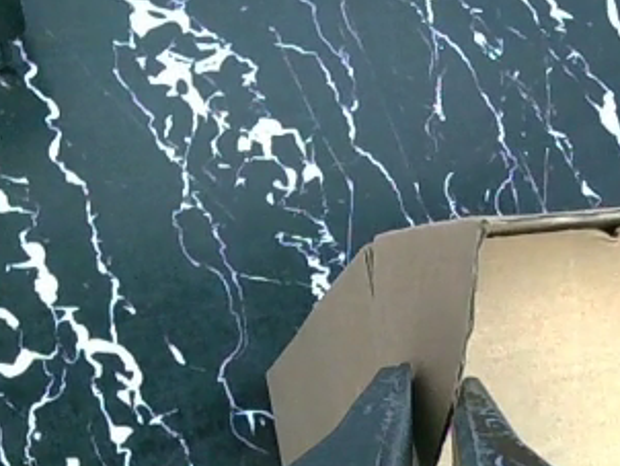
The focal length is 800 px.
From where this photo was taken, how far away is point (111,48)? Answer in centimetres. Approximately 41.0 centimetres
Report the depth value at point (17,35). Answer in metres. Approximately 0.382 metres
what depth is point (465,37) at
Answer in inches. Approximately 17.4 inches
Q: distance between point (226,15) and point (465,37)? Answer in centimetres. Approximately 12.7 centimetres
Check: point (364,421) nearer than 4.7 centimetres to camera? No
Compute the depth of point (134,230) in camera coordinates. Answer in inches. Approximately 14.6 inches
